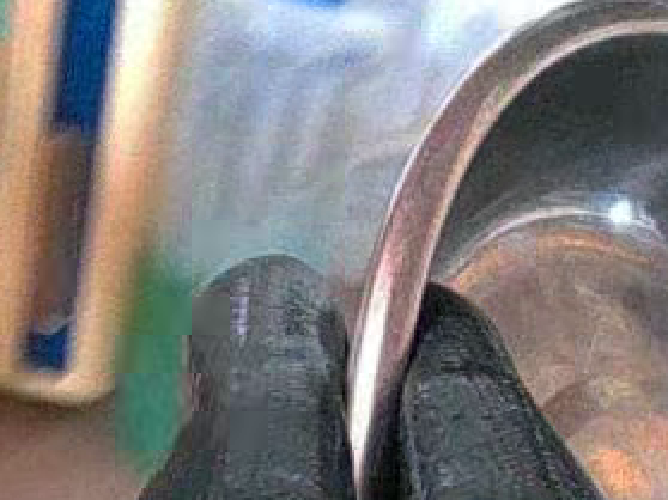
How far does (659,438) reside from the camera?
0.572ft

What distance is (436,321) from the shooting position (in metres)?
0.086

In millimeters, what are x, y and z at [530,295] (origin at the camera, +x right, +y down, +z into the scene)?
(32, 8, 161)

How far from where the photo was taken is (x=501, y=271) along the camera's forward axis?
157 mm

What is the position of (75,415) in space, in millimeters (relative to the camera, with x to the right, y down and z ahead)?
(-96, 61, 352)

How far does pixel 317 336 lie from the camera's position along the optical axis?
80 millimetres

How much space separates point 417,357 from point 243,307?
0.052 ft

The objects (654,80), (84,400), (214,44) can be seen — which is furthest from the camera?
(84,400)

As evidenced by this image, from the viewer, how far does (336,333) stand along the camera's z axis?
83 mm

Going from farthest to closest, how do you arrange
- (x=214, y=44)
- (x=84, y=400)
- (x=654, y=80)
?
1. (x=84, y=400)
2. (x=214, y=44)
3. (x=654, y=80)

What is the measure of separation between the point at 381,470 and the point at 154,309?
0.244 m

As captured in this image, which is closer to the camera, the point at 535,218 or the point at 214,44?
the point at 535,218

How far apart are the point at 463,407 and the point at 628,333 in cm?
11.1

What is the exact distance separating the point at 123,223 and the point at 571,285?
171 mm

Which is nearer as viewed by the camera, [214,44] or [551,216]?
[551,216]

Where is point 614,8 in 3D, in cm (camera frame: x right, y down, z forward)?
(3.9, -3.4, 13.7)

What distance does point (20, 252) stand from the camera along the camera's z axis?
0.994 feet

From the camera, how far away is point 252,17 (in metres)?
0.272

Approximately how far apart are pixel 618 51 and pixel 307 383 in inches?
3.48

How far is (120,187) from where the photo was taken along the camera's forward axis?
29.4 centimetres

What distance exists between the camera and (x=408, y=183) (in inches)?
3.67

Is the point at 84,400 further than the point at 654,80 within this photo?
Yes

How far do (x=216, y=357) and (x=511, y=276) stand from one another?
90 millimetres
